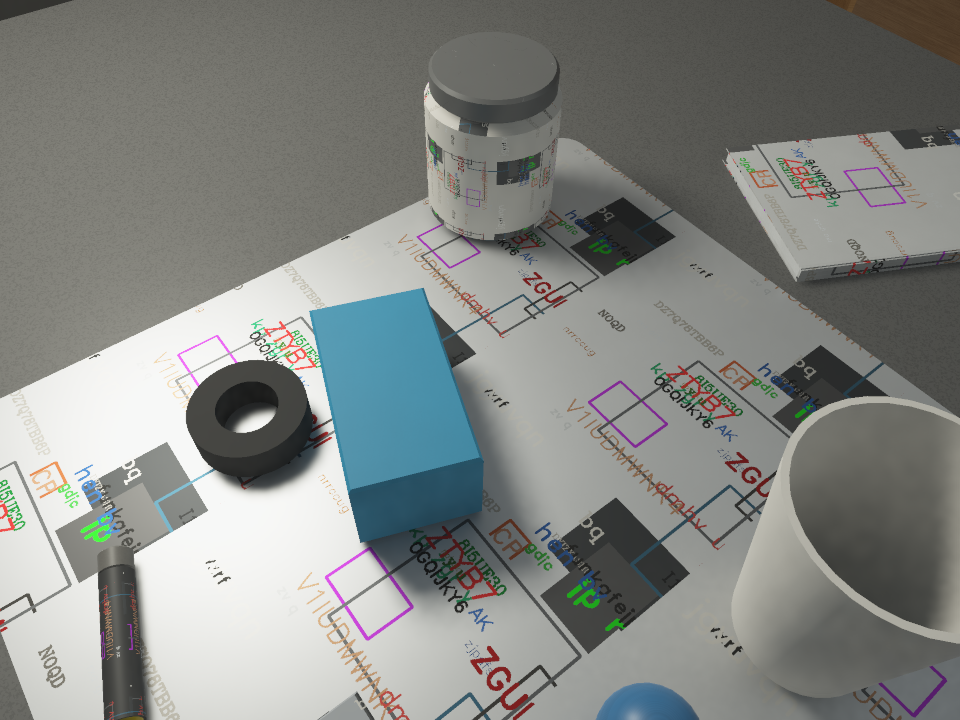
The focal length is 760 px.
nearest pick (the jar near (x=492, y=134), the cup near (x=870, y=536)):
the cup
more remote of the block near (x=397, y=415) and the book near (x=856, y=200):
the book
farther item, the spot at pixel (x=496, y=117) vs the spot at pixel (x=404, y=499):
the spot at pixel (x=496, y=117)
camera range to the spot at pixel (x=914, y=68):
63.6 cm
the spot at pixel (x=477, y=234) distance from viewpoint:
48.6 cm
